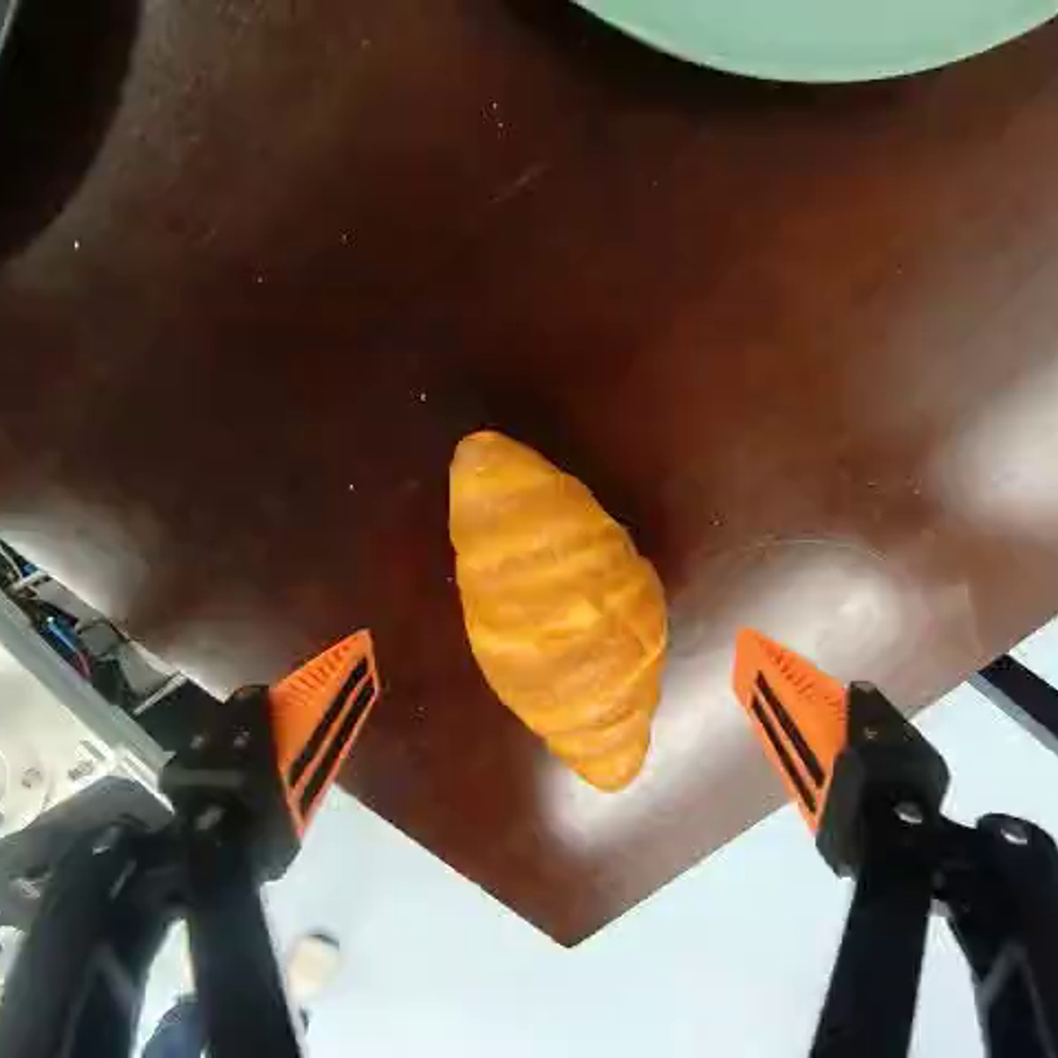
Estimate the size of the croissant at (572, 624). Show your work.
Real size ≈ 10.1 cm
Opposite edges: (450, 494), (652, 710)
Apparent size = sqrt((652 - 450)^2 + (710 - 494)^2) = 296 px
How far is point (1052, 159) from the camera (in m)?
0.161
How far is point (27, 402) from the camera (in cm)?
17.8
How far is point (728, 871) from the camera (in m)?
1.265
